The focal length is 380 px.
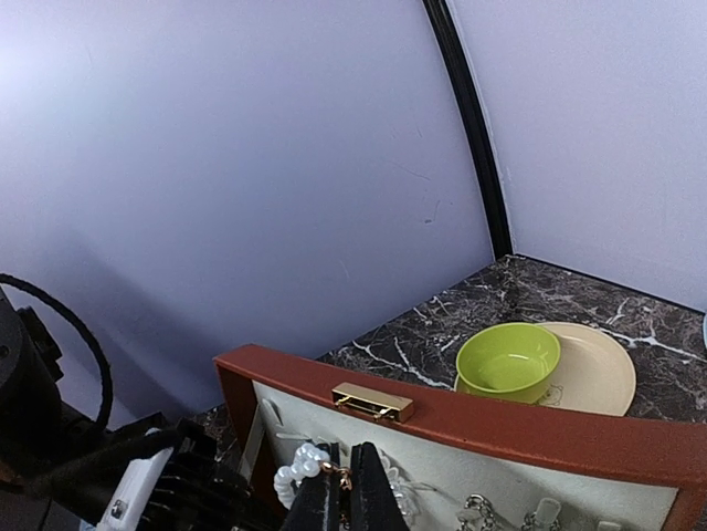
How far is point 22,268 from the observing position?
438 millimetres

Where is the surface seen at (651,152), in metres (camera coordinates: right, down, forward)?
(0.394, -0.146, 0.358)

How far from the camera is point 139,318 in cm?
52.6

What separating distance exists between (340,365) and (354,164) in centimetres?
31.6

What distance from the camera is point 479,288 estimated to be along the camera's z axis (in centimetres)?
61.6

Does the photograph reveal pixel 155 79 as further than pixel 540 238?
No

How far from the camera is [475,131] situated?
64.7 cm

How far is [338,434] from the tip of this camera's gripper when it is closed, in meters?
0.074

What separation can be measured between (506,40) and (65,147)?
0.695 meters

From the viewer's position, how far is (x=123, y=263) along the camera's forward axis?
1.642 ft

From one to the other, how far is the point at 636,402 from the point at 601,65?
0.411 m

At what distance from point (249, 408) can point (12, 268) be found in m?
0.513

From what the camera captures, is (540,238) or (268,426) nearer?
(268,426)

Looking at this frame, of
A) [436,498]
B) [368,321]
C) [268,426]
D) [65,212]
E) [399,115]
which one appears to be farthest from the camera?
[368,321]

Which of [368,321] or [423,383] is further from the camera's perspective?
[368,321]

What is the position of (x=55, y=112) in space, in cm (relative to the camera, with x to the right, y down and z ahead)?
(-42.1, -22.5, 41.1)

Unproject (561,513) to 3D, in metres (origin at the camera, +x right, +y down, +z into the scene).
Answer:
(0.077, 0.087, 0.098)

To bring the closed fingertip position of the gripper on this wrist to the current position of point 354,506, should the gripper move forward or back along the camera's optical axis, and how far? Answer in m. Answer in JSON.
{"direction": "back", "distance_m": 0.027}

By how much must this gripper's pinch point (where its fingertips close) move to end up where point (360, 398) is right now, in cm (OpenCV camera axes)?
(0.6, -0.4, 3.7)

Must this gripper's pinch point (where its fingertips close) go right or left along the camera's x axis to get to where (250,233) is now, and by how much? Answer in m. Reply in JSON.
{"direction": "left", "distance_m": 0.142}

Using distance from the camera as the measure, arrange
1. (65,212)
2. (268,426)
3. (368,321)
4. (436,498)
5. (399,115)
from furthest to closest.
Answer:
(368,321) → (399,115) → (65,212) → (268,426) → (436,498)

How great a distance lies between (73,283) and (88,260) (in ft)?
0.153

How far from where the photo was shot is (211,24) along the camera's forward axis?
0.467 meters

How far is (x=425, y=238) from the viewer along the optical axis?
0.679 m

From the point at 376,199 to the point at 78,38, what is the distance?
1.811 feet

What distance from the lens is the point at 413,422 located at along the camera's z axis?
117mm

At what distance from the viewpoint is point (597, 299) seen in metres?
0.461
